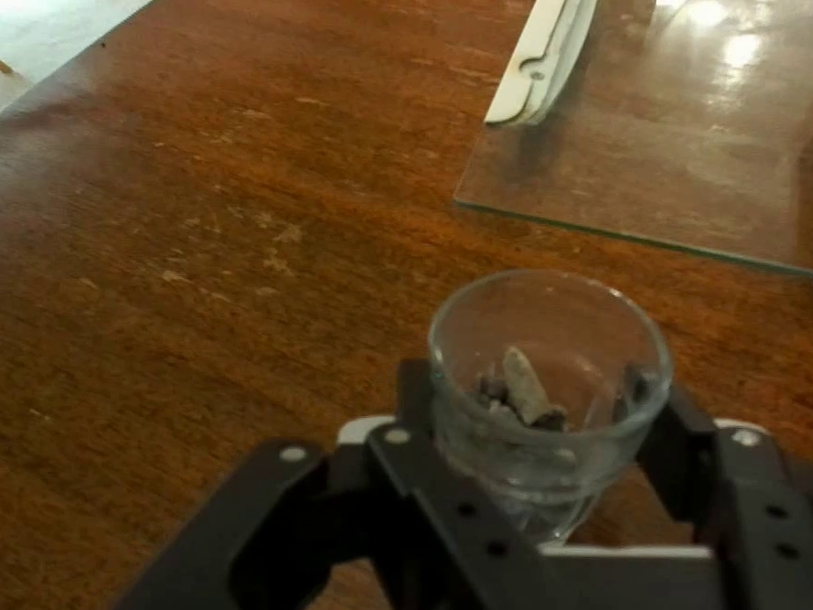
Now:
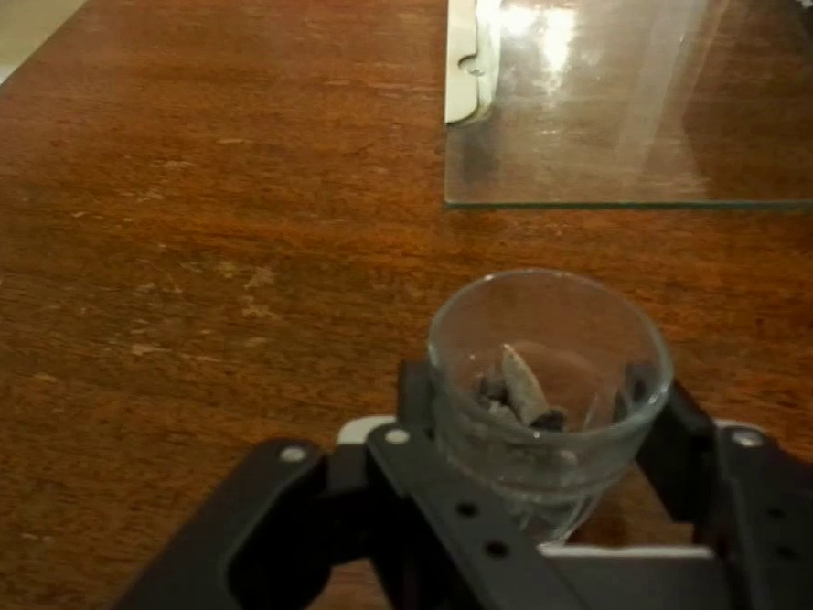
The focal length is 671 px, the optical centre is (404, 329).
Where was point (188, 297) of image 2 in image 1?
[223, 238]
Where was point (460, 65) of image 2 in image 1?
[522, 66]
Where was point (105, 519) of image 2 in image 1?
[95, 413]
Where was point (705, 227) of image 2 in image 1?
[725, 275]
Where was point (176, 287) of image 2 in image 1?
[216, 227]
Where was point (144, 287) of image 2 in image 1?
[191, 221]
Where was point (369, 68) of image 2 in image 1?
[456, 51]
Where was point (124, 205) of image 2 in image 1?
[198, 143]
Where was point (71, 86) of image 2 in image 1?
[190, 24]
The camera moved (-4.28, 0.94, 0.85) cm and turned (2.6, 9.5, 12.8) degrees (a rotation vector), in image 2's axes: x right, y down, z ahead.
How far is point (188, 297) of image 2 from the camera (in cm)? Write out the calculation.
Match in image 1: (223, 238)
Lens distortion: small
Corrected for the turn = (223, 238) rotated by (-2.6, -9.5, -12.8) degrees = (85, 322)
Parallax in x = 85 − 188 = -103 px
Pixels from centre = 85 − 404 = -319 px
Depth = (focal length × move right − pixels from centre × move ahead) / parallax = (671 × (-4.28) − (-319) × 0.85) / (-103) = (-2871.88 − (-271.15)) / (-103) = -2600.73 / (-103) = 25.2 cm
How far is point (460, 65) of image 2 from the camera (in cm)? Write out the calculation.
Match in image 1: (522, 66)
Lens distortion: small
Corrected for the turn = (522, 66) rotated by (-2.6, -9.5, -12.8) degrees = (353, 96)
Parallax in x = 353 − 460 = -107 px
Pixels from centre = 353 − 404 = -51 px
Depth = (focal length × move right − pixels from centre × move ahead) / parallax = (671 × (-4.28) − (-51) × 0.85) / (-107) = (-2871.88 − (-43.35)) / (-107) = -2828.53 / (-107) = 26.4 cm
